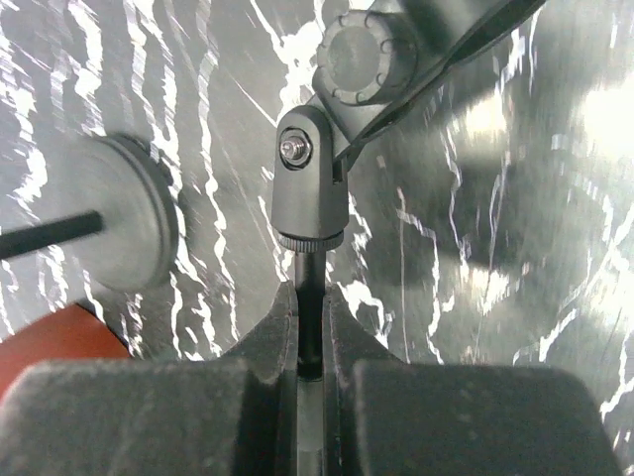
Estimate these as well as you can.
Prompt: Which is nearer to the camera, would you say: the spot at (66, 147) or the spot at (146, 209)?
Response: spot at (146, 209)

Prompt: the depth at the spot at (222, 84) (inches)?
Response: 8.3

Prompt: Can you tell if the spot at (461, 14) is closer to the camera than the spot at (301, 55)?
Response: Yes.

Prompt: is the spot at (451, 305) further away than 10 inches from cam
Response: No.

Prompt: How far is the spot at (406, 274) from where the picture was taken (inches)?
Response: 7.7

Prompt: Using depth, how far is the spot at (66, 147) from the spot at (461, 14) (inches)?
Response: 12.0

